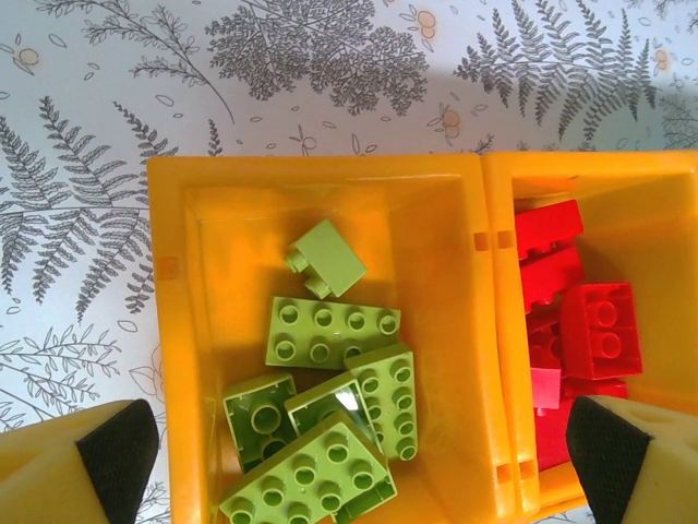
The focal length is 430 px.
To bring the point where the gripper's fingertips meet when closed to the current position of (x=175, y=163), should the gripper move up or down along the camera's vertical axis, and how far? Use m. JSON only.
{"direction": "up", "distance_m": 0.065}

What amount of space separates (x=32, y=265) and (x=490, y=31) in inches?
11.02

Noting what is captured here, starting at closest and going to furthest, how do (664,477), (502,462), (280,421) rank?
(664,477) < (502,462) < (280,421)

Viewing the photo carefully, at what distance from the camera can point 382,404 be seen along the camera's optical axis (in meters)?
0.199

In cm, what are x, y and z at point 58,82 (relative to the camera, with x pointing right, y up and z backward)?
(-13.6, 8.3, -19.4)

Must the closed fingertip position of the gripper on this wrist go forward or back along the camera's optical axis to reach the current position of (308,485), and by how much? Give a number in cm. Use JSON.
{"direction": "forward", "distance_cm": 7.1}

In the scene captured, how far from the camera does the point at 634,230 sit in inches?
8.79

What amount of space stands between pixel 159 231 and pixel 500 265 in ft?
0.396

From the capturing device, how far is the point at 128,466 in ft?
0.276

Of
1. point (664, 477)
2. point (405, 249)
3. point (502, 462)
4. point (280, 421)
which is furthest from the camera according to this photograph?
point (405, 249)

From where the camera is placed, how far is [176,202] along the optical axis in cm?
13.2

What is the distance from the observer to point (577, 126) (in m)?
0.275

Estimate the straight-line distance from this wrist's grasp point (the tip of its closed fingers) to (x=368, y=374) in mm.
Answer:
98

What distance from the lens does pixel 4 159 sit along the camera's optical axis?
0.187 meters

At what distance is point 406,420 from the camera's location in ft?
0.664

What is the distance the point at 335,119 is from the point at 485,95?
9.7cm

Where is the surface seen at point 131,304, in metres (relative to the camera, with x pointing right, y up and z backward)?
(-0.104, -0.019, -0.198)

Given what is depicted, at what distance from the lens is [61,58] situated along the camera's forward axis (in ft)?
0.640

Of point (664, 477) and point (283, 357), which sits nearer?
point (664, 477)

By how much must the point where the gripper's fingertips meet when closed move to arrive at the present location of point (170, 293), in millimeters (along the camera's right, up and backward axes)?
(-58, 25, -37)

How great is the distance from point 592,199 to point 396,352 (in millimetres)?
150

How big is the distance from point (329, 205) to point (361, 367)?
0.253ft

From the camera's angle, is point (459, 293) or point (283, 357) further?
point (283, 357)

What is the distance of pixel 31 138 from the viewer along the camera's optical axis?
19.0 cm

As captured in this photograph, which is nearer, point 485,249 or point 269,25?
point 485,249

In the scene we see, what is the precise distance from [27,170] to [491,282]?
0.679 feet

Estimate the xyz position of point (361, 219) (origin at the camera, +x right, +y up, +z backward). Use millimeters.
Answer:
(5, 23, -229)
